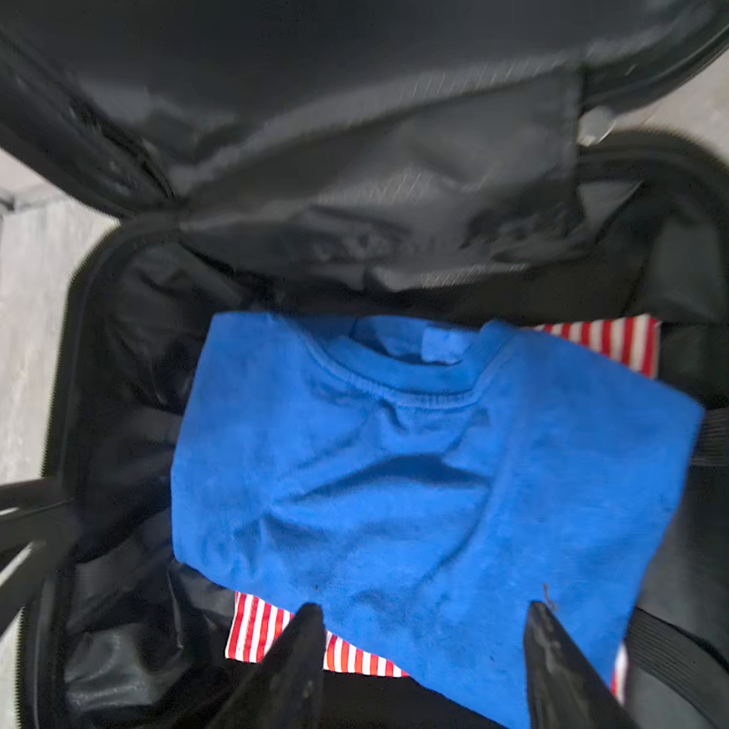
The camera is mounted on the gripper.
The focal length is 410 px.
**Tapping the striped cloth located at (626, 340) on its left edge sends it which way, toward the centre or away from the centre of the image?**
away from the centre

**Which half of the frame is the better place to drop a tool that must not touch the part of the striped cloth located at (626, 340), right or left?**
left

